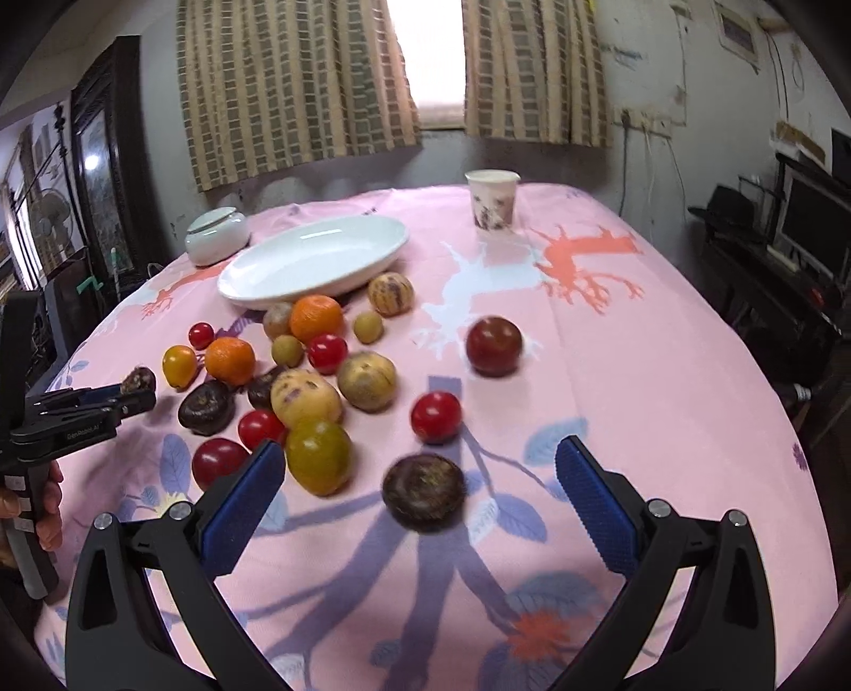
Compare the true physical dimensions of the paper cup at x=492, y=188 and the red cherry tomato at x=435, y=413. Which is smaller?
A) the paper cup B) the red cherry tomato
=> B)
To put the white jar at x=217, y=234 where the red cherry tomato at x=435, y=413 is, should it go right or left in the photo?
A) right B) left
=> A)
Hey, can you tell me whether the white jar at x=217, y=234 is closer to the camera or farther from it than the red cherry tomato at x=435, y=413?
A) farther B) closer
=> A)
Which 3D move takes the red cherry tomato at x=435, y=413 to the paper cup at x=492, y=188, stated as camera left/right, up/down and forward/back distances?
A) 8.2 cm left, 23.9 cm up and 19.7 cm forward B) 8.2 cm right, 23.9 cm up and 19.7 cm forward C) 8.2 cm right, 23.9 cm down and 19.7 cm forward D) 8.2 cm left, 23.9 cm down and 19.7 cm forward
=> B)
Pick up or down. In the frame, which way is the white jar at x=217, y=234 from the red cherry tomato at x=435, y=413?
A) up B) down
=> A)
